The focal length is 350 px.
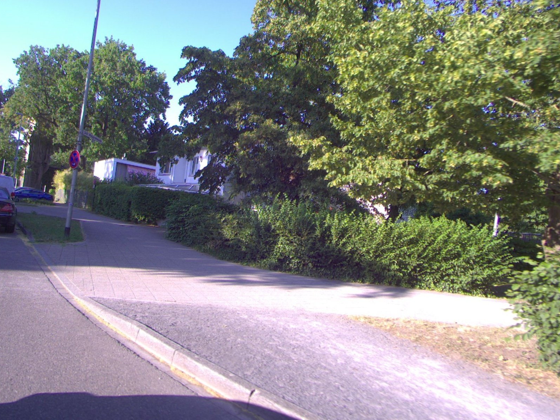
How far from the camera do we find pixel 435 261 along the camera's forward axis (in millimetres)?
10310

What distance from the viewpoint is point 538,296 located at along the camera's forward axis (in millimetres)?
4044

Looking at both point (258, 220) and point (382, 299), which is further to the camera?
point (258, 220)

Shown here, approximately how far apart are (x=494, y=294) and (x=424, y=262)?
105 inches

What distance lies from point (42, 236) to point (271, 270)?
744cm

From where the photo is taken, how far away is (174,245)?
13.4 metres

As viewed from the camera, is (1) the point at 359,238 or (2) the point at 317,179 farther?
(2) the point at 317,179

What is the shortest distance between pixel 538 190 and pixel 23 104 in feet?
188

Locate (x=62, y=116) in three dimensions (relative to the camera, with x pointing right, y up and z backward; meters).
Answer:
(-30.24, 12.56, -46.62)

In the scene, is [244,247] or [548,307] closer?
[548,307]

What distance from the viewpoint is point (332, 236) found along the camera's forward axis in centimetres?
1032

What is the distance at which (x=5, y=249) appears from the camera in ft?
26.3

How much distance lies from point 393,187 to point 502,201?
1.53 metres

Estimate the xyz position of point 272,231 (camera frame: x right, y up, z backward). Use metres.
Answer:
(-0.25, -0.61, -10.39)

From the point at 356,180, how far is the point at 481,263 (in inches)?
276

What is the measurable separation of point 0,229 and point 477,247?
15.5m

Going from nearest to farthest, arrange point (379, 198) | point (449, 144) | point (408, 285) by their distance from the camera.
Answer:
1. point (449, 144)
2. point (379, 198)
3. point (408, 285)

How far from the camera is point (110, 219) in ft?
77.3

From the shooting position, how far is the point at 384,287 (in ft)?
31.5

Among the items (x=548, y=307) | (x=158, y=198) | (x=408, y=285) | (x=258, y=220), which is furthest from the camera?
(x=158, y=198)

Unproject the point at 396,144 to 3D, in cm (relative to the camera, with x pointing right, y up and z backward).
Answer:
(164, 90, -504)

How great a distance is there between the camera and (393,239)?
10.6 meters

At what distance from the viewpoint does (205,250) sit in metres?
12.1
